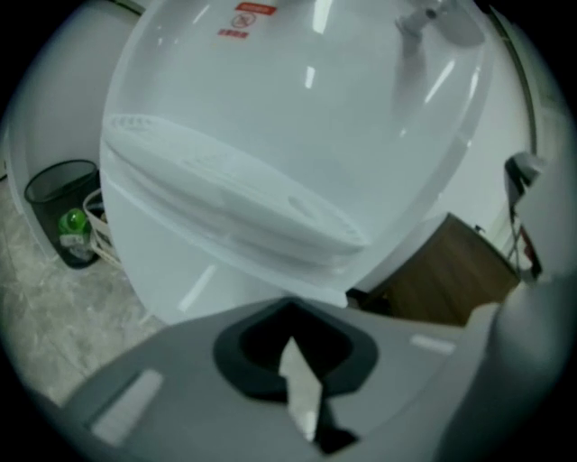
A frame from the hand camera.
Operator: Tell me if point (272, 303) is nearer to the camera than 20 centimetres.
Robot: yes
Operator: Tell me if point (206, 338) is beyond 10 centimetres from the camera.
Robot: no
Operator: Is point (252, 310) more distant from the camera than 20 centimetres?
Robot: no
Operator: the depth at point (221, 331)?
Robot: The camera is 5.5 centimetres from point (221, 331).
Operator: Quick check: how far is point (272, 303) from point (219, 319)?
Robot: It comes to 4.1 centimetres.
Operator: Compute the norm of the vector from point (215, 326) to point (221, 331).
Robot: Around 0.7 centimetres, point to point.
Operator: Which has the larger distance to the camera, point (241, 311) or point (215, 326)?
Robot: I think point (241, 311).
